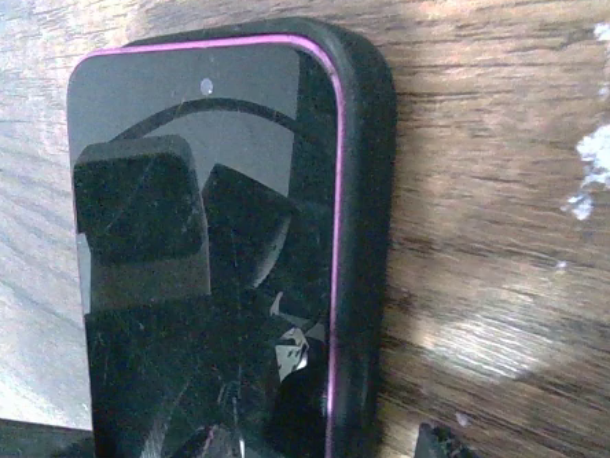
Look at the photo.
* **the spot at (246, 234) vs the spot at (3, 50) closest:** the spot at (246, 234)
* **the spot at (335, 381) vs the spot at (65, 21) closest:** the spot at (335, 381)
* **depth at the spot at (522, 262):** 7.9 centimeters
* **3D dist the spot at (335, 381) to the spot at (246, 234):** 3.0 centimeters
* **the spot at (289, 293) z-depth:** 9.0 centimeters
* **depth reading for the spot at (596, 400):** 7.5 centimeters
